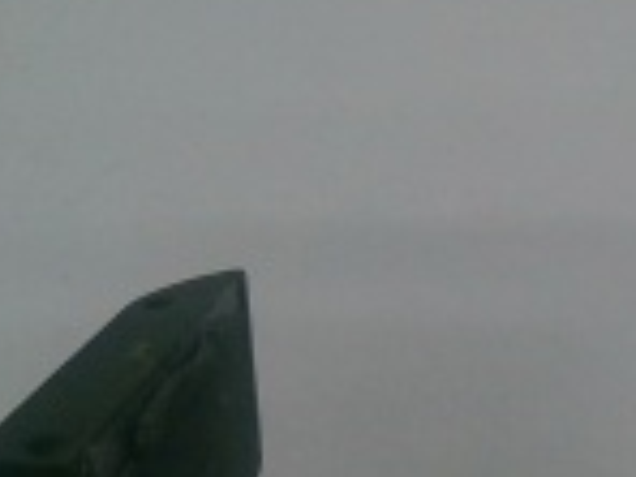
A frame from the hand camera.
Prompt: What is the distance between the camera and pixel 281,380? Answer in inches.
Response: 6.2 inches.

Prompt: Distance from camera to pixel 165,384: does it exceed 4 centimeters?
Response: Yes.

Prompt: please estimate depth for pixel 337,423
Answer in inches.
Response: 5.9 inches.

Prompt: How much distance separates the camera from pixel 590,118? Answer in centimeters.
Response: 19.3 centimeters.

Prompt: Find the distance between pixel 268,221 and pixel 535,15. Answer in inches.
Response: 3.3 inches.

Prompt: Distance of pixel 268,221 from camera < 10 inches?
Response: Yes.

